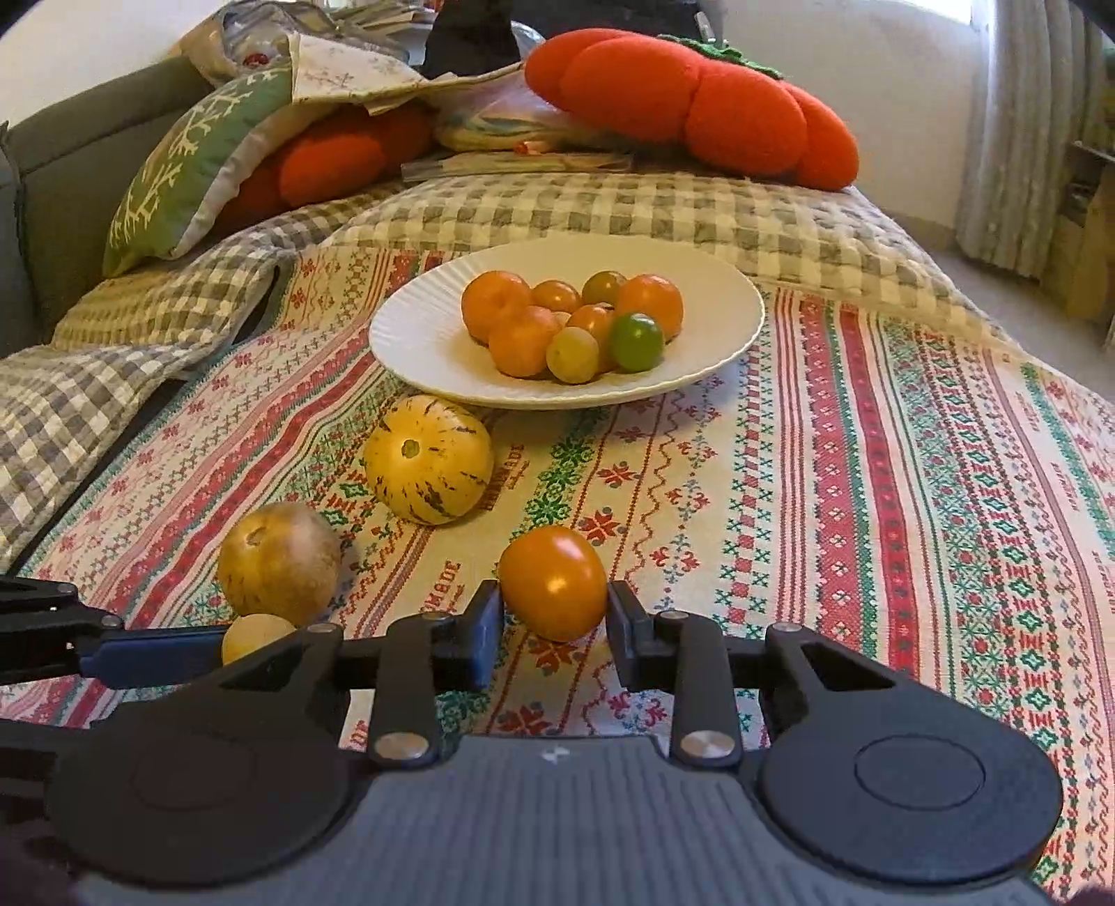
estimated width of the orange fruit near x=551, y=573 = 1.1 in
shallower of the orange fruit near x=551, y=573 and the striped yellow melon near x=427, y=454 = The orange fruit
estimated depth of the green pillow near x=214, y=146 = 14.5 in
depth at the white plate near x=419, y=338 = 10.7 in
Euclidean the green pillow near x=214, y=146–the orange fruit near x=551, y=573 = 21.8 in
